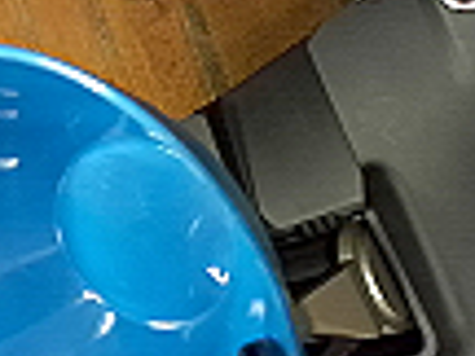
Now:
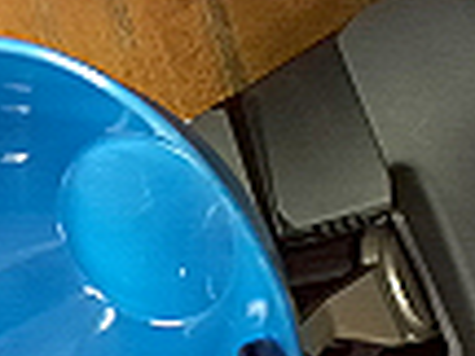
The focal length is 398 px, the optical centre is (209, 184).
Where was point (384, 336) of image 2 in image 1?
[362, 330]
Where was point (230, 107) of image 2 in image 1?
[210, 113]
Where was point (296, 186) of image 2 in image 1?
[276, 189]
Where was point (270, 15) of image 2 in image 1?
[247, 21]
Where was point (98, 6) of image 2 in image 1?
[79, 16]
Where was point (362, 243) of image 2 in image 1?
[339, 241]
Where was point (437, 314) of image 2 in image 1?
[411, 304]
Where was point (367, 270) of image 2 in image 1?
[343, 266]
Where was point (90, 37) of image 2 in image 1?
[71, 47]
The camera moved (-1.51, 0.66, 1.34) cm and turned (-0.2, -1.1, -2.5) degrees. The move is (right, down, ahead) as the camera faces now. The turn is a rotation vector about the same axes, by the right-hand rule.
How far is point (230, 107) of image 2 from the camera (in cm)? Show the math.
Match in image 1: (210, 113)
Lens distortion: small
Without the rotation = (210, 113) rotated by (0.2, 1.1, 2.5) degrees = (221, 112)
Shift in x = 221 − 230 = -9 px, too small to triangulate
Estimated depth ≈ 61.2 cm
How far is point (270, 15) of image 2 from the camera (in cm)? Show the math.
Match in image 1: (247, 21)
Lens distortion: small
Without the rotation = (247, 21) rotated by (0.2, 1.1, 2.5) degrees = (262, 21)
Shift in x = 262 − 270 = -8 px, too small to triangulate
Estimated depth ≈ 80.3 cm
